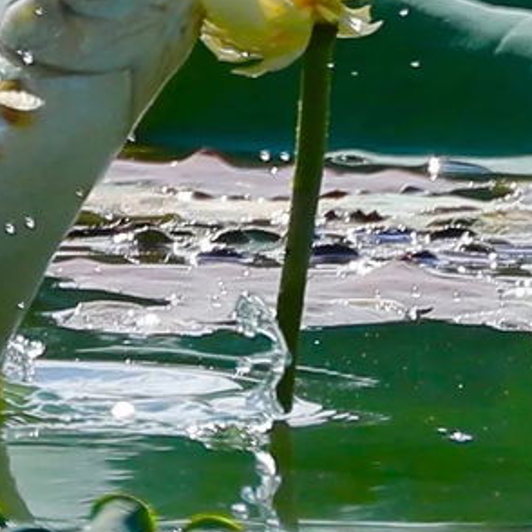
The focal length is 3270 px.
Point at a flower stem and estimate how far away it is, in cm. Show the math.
Location: (303, 196)
Opposite edges: (285, 409), (324, 22)
Apparent size = √((324 − 285)² + (409 − 22)²) = 389 px
Physical size ≈ 24.0 cm
Depth = focal length × physical size ÷ apparent size = 3270 × 24.0 ÷ 389 = 201.7 cm
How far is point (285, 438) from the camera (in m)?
2.064
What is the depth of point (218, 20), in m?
1.976
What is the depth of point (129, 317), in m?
2.361
